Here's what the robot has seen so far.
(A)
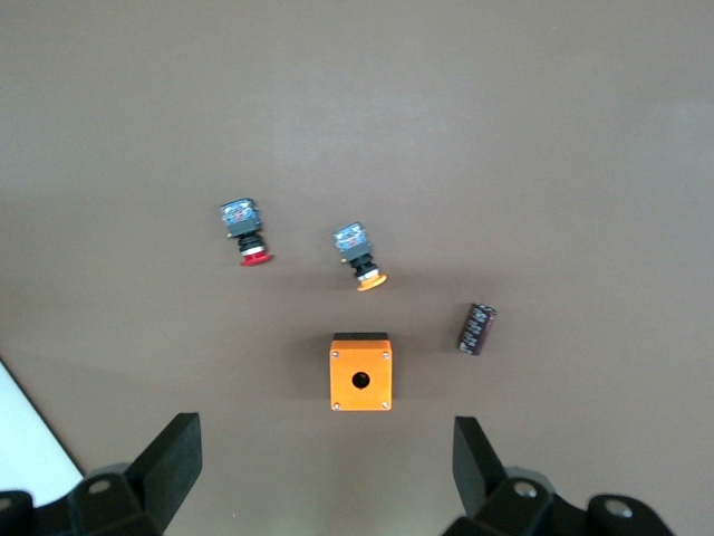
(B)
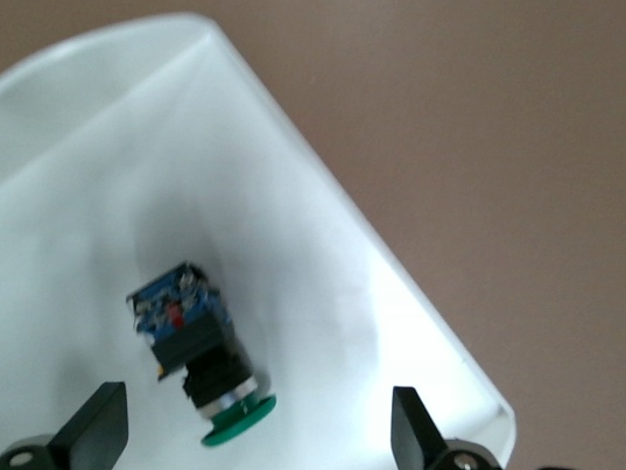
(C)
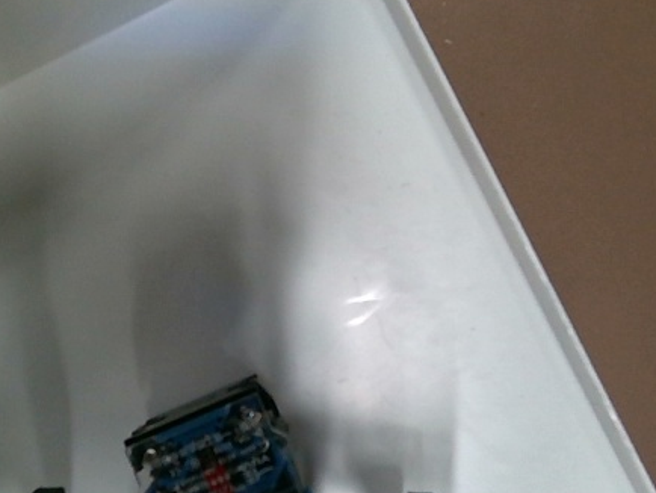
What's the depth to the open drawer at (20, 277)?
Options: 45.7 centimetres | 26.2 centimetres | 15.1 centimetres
15.1 centimetres

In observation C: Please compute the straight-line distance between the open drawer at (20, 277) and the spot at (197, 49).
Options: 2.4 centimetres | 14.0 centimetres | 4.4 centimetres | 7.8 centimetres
7.8 centimetres

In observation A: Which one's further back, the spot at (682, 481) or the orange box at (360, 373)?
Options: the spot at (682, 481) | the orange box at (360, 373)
the spot at (682, 481)

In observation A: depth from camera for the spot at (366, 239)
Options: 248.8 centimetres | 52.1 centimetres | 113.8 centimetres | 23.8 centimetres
52.1 centimetres

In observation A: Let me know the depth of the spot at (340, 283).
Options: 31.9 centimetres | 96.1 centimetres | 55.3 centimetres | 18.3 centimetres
55.3 centimetres

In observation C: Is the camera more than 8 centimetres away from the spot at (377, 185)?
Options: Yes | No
Yes

